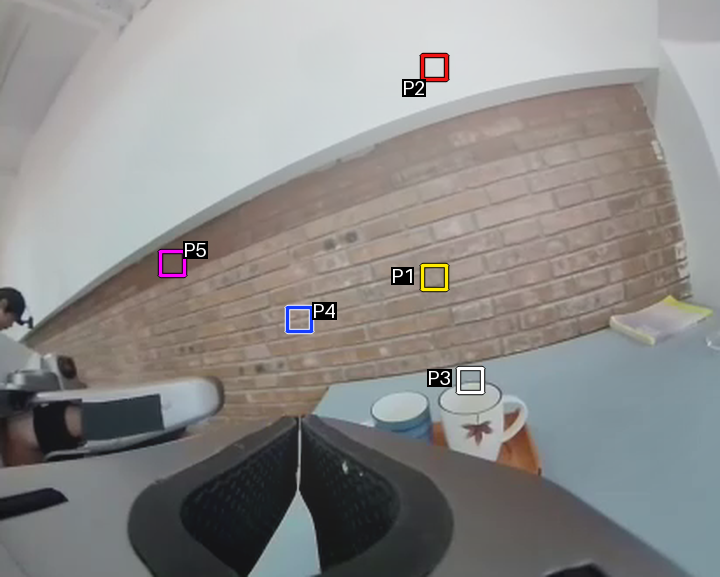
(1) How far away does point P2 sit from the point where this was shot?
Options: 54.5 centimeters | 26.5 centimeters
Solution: 54.5 centimeters
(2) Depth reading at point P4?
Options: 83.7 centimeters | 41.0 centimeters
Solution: 83.7 centimeters
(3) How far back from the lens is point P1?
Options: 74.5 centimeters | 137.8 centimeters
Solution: 74.5 centimeters
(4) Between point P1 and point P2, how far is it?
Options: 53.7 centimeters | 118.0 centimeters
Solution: 53.7 centimeters
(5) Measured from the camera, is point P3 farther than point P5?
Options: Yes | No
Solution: No
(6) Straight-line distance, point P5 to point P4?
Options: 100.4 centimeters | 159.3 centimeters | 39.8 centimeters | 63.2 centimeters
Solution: 63.2 centimeters
